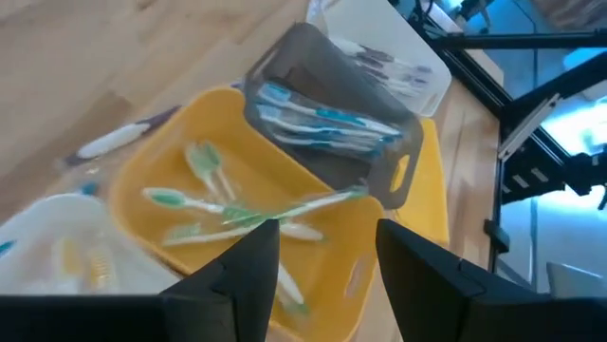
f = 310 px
[INFO] the grey tray at pixel (313,57) distance (gripper tips): 31.5 cm
[INFO] required lateral move for the orange tray at pixel (142,190): left
